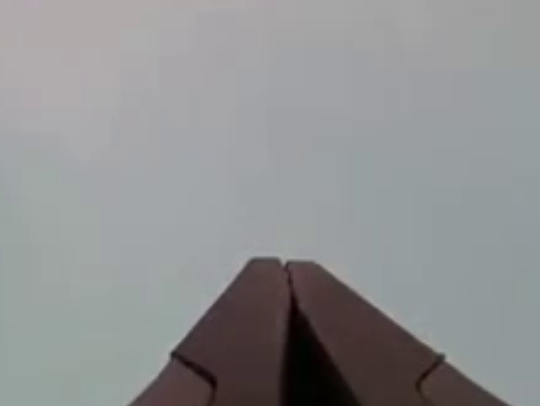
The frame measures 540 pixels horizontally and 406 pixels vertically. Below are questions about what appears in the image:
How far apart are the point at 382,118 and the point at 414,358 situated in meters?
0.241

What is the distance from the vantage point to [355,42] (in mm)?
356

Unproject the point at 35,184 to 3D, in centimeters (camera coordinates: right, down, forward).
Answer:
(-10.2, -0.8, 33.7)

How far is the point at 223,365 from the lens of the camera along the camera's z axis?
7.4 cm

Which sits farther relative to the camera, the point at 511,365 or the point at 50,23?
the point at 50,23

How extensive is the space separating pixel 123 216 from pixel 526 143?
15.0 centimetres

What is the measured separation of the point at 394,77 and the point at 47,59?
0.196 meters

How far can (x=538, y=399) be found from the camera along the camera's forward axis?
0.212 meters

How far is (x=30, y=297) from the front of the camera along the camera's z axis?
285 mm

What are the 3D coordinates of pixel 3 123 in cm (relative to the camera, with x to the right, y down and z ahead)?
(-13.2, -3.9, 38.1)

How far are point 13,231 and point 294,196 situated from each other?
0.117m

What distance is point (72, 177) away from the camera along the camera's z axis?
33.3 cm

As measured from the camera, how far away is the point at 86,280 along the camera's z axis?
284 millimetres

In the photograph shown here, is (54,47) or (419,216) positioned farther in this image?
(54,47)

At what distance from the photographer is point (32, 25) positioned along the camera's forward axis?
456 millimetres

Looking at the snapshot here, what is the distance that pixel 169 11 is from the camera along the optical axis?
426 mm

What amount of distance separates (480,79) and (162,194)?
0.433ft

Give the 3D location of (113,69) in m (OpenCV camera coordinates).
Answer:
(-0.080, -0.068, 0.393)

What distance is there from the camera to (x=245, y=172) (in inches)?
12.09

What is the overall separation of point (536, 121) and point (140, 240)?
0.149 meters

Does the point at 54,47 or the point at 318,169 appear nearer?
the point at 318,169
